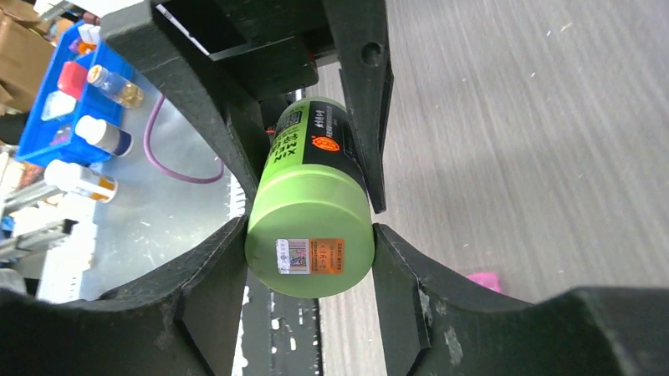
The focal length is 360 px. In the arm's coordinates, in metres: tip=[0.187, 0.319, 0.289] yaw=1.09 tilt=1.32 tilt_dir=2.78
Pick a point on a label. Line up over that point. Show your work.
Label: at (308, 256)
Spot straight below the gripper: (309, 228)
Error right in the image ~ 0.003 m
Error up in the image ~ -0.014 m
Image right, in the arm's axes = (cos(yaw), sin(yaw)) = (cos(1.09), sin(1.09)) = (0.462, 0.887)
Image up, in the arm's axes = (-sin(yaw), cos(yaw)) = (-0.887, 0.462)
Move = error right * image right + error up * image up = 0.003 * (0.462, 0.887) + (-0.014) * (-0.887, 0.462) = (0.014, -0.004) m
Target = tip + move = (0.187, 0.319) + (0.014, -0.004) = (0.201, 0.315) m
Length of the move = sqrt(0.014**2 + (-0.004)**2) = 0.015 m
Lined up before the move (within 0.02 m)? 0.015 < 0.02, so yes
